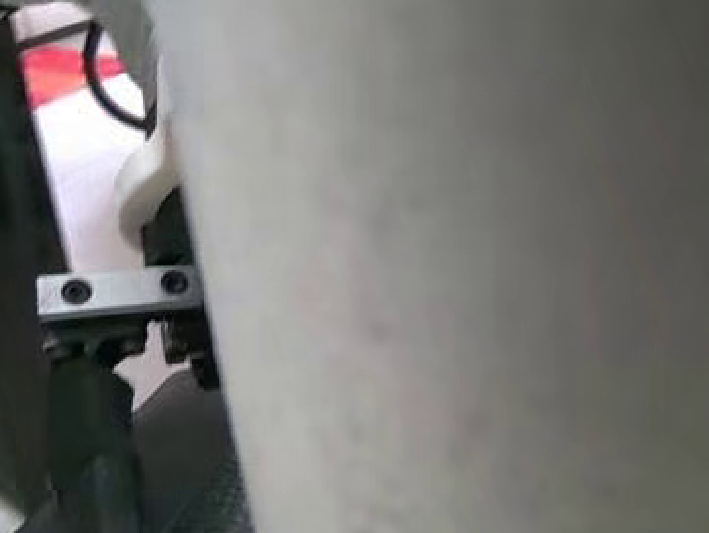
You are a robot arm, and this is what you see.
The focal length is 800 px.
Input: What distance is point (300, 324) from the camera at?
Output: ~0.051m
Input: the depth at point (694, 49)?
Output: ~0.036m
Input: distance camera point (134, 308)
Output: ~0.171m
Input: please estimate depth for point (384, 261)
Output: ~0.046m
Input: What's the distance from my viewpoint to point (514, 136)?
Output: ~0.039m
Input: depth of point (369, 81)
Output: ~0.041m
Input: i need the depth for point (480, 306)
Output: ~0.045m
